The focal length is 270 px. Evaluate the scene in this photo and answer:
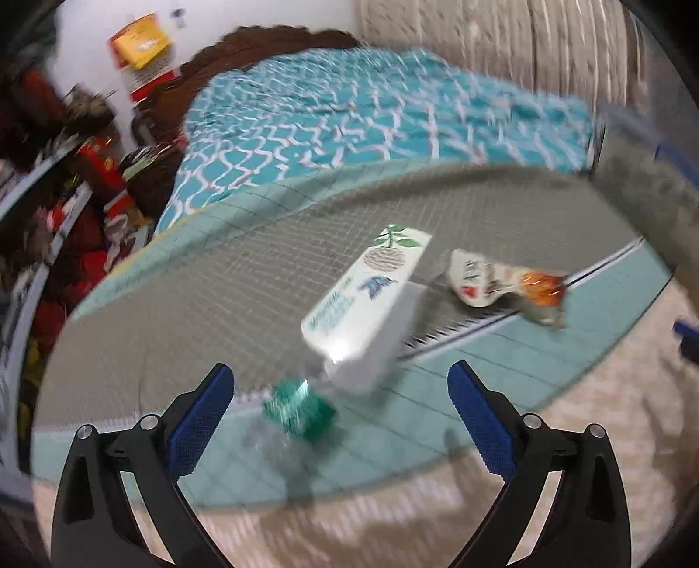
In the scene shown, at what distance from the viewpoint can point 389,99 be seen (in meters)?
0.675

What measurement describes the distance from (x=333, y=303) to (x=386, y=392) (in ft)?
0.249

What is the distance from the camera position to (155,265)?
1.087 feet

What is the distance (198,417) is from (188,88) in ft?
6.827

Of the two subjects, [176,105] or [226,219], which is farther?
[176,105]

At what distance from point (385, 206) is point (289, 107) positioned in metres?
0.858

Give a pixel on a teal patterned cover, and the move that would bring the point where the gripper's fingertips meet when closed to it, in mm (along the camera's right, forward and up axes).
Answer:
(371,114), offset (76, 457, 504)

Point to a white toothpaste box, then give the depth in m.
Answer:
[367, 293], 0.160 m

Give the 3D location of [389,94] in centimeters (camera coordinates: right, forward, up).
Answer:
(16.1, 72.7, 68.3)

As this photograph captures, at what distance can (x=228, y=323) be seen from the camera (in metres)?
0.239

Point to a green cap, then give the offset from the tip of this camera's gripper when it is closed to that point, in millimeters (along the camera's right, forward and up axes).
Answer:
(299, 409), offset (-23, 2, -27)

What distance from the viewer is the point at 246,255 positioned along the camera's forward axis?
0.301 metres

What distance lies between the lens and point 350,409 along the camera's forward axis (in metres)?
0.175

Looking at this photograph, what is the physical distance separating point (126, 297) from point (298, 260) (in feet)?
0.907

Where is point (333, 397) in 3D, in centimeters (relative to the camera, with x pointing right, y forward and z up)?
(-0.6, 18.2, -7.4)

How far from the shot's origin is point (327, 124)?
626mm

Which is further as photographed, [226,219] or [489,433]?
[226,219]

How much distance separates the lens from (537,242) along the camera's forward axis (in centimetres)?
24.6

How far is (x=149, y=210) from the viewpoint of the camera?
1329mm

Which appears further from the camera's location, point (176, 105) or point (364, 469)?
point (176, 105)
